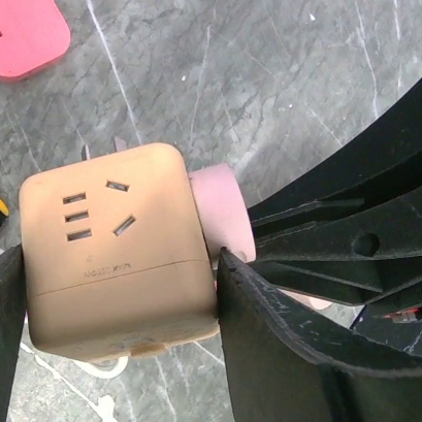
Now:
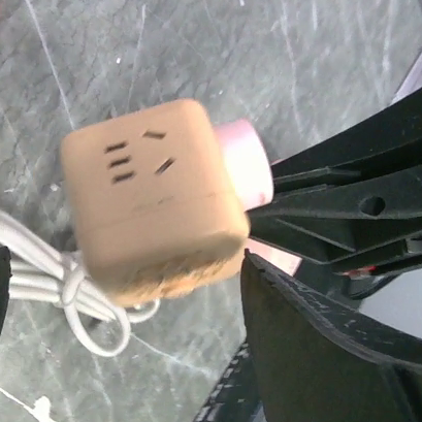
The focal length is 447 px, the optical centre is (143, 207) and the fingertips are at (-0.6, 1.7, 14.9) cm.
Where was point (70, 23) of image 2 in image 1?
[137, 46]
